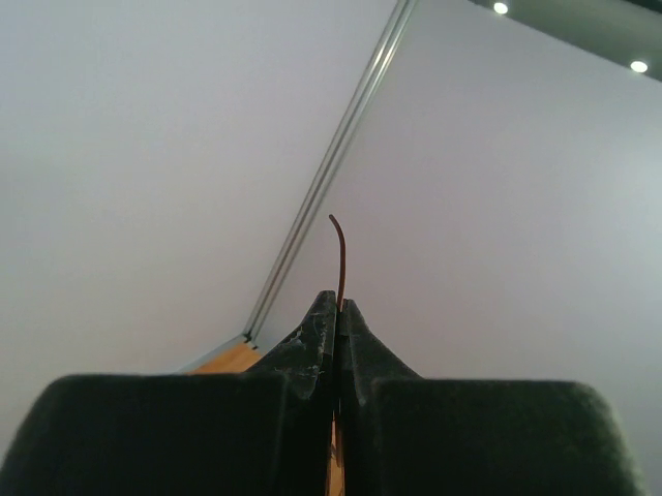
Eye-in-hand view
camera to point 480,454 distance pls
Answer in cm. 3.1 centimetres
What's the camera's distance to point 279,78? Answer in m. 0.652 metres
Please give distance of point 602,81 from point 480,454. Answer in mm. 913 millimetres
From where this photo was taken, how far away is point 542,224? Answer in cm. 80.6 centimetres
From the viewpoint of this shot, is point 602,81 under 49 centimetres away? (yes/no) No
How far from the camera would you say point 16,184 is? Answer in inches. 15.1 inches
